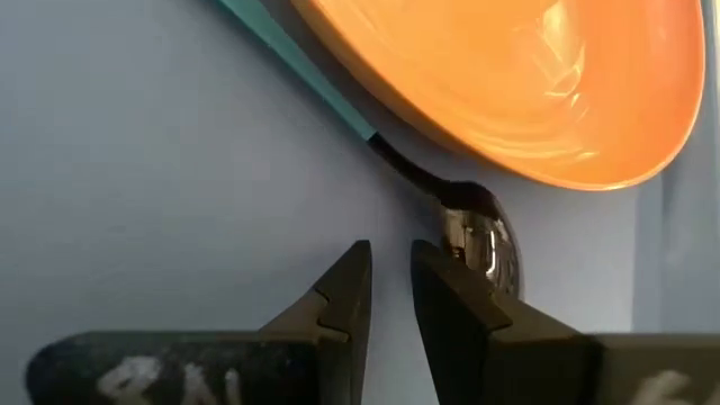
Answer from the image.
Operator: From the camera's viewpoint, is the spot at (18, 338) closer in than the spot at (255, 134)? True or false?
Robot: true
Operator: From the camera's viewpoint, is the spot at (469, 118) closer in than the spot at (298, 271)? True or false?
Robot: false
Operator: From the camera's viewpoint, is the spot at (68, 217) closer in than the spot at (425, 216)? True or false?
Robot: true
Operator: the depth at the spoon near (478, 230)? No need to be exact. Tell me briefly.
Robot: About 12 centimeters.
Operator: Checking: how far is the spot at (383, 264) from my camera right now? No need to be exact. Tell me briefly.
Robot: 12 centimeters, roughly.
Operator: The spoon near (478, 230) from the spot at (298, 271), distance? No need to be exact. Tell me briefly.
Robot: Around 6 centimeters.
